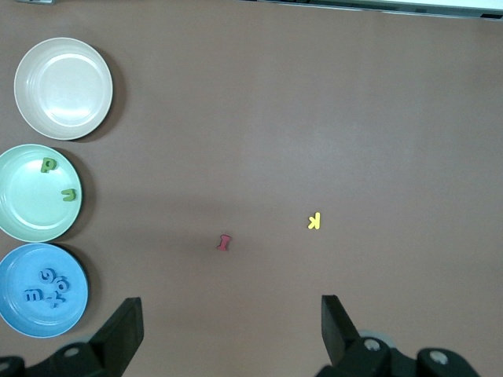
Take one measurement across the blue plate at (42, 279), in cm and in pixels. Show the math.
Physical size ≈ 19.4 cm
Edge pixels: (44, 243), (44, 337)
Size in the image = 337 − 243 = 94 px
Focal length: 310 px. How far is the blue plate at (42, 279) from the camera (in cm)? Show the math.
Distance from the camera = focal length × physical size ÷ size in the image = 310 × 19.4 ÷ 94 = 64.0 cm
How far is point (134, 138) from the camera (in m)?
0.620
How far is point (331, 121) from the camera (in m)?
0.601
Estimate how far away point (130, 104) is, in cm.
61.7
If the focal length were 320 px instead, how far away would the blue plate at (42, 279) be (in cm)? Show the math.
Distance from the camera = focal length × physical size ÷ size in the image = 320 × 19.4 ÷ 94 = 66.0 cm
